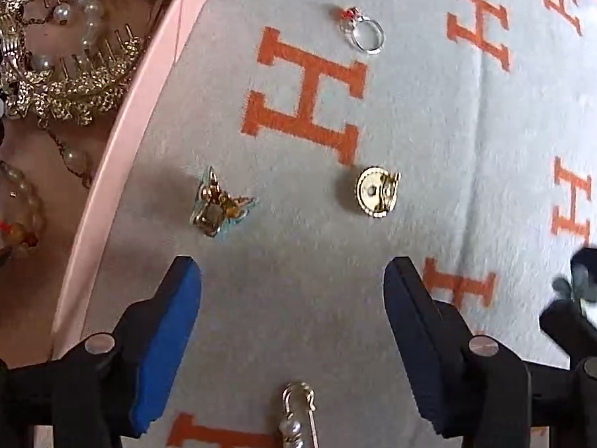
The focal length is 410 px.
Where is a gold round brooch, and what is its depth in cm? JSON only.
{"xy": [376, 191], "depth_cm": 15.3}
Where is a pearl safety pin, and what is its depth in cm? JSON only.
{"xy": [300, 435], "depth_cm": 13.2}
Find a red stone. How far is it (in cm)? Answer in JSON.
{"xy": [351, 14], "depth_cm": 16.2}
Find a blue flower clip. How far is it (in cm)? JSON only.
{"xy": [583, 276], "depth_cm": 12.5}
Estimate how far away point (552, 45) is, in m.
0.212
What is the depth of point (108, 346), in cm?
7.4
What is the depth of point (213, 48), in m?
0.146
